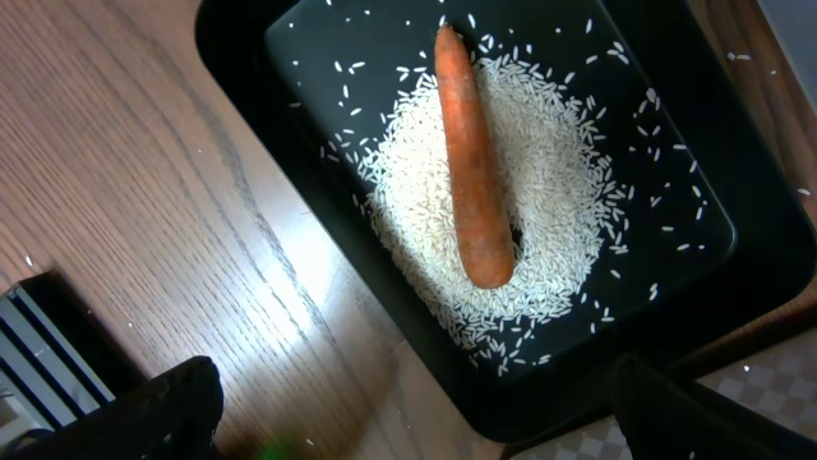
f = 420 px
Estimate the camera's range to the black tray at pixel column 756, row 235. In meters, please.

About 0.214 m

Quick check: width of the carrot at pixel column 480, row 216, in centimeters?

About 2.3 cm

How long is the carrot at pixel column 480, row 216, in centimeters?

About 12.9 cm

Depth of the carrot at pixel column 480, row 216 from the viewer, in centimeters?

About 20.9 cm

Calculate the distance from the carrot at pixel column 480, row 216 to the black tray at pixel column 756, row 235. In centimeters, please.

About 14.6 cm

